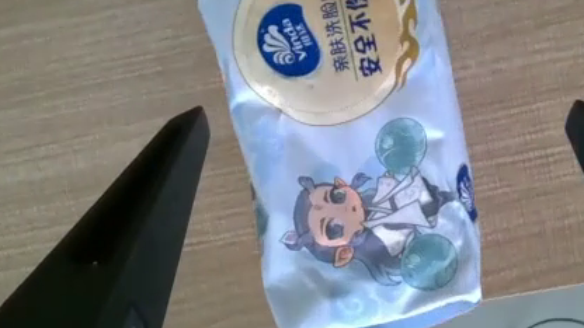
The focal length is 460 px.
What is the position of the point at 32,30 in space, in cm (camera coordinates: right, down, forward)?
(-15.1, -8.0, 28.7)

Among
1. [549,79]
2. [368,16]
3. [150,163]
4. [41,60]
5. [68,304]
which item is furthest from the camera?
[41,60]

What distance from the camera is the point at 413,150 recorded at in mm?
148

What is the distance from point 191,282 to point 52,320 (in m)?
0.23

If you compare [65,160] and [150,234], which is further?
[65,160]

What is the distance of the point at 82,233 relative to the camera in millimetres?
86

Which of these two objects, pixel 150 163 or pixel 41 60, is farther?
pixel 41 60

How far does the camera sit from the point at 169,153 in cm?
10.7

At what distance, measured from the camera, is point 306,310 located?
161 millimetres

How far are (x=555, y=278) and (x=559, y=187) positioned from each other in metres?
0.05

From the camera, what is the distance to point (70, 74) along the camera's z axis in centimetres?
28.7

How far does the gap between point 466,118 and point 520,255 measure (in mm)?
83

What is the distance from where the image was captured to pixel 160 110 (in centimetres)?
27.7

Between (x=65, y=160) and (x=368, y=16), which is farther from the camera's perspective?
(x=65, y=160)

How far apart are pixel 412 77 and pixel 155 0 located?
0.18m

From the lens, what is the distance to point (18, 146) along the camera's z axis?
302mm

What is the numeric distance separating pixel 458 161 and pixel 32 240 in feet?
0.90

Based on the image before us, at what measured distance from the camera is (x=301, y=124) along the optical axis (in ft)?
0.51

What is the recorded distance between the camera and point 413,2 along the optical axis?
0.14 m

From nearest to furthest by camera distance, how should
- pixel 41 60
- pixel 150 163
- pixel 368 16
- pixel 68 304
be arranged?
pixel 68 304 → pixel 150 163 → pixel 368 16 → pixel 41 60

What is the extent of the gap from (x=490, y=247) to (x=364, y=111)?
0.475 ft

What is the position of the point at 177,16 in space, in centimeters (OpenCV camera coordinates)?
(-6.4, -8.4, 26.6)

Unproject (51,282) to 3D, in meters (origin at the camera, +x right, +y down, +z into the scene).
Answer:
(-0.037, 0.019, 0.078)
